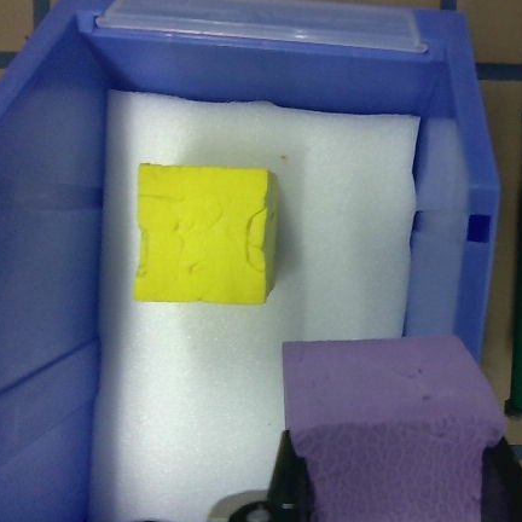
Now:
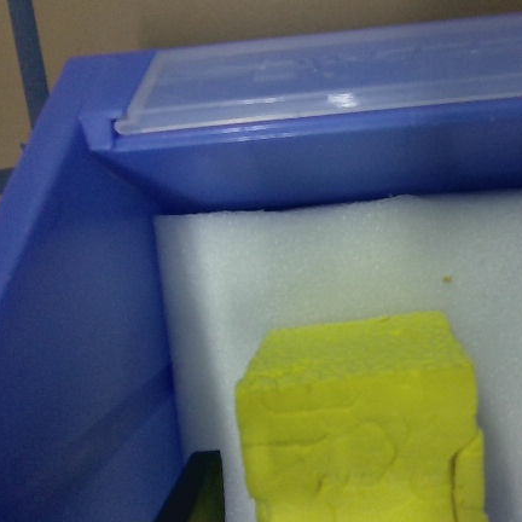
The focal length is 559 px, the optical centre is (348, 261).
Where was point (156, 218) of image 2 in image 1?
[109, 90]
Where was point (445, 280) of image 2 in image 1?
[282, 158]
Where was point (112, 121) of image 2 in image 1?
[95, 17]
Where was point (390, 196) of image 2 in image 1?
[258, 102]
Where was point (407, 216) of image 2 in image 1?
[265, 115]
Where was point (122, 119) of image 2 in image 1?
[101, 17]
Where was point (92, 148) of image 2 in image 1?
[80, 30]
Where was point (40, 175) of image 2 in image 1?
[49, 36]
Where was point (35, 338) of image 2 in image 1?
[35, 114]
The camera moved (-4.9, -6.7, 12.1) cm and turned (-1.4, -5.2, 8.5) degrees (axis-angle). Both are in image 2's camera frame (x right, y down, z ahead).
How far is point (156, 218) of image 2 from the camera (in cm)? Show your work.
Match in image 1: (109, 90)
Lens distortion: small
Corrected for the turn = (109, 90) rotated by (1.4, 5.2, -8.5) degrees = (143, 114)
Disparity in y = 114 − 218 = -104 px
Pixels from centre = 114 − 261 = -147 px
Depth = (focal length × move down − pixels from centre × move ahead) ÷ disparity = (559 × (-6.7) − (-147) × 12.1) ÷ (-104) = (-3745.3 − (-1778.7)) ÷ (-104) = -1966.6 ÷ (-104) = 18.9 cm
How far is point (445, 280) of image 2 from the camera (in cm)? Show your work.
Match in image 1: (282, 158)
Lens distortion: small
Corrected for the turn = (282, 158) rotated by (1.4, 5.2, -8.5) degrees = (317, 152)
Disparity in x = 317 − 445 = -128 px
Pixels from centre = 317 − 348 = -31 px
Depth = (focal length × move right − pixels from centre × move ahead) ÷ disparity = (559 × (-4.9) − (-31) × 12.1) ÷ (-128) = (-2739.1 − (-375.1)) ÷ (-128) = -2364 ÷ (-128) = 18.5 cm
